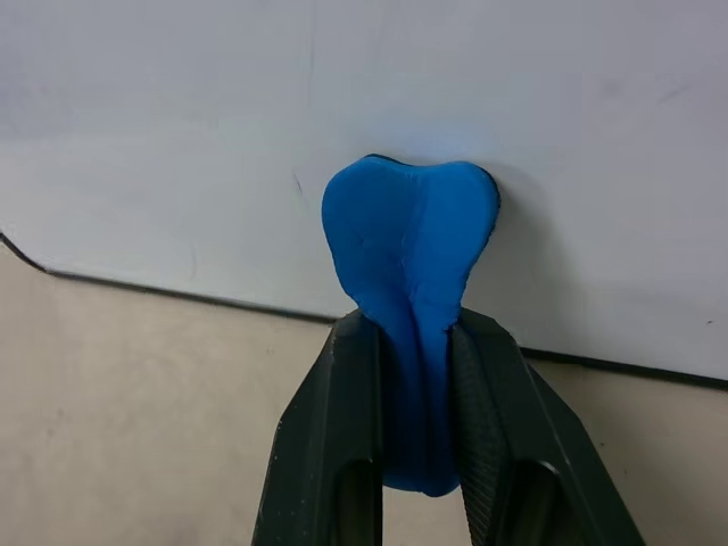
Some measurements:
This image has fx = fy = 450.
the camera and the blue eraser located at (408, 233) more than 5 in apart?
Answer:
no
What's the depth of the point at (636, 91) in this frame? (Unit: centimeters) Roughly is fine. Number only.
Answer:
7
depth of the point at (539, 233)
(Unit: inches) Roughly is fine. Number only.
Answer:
4
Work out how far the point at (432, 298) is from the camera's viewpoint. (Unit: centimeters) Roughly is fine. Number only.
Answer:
9
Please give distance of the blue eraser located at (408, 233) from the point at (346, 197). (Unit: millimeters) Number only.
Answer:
14
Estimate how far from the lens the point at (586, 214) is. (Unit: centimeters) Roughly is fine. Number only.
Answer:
9
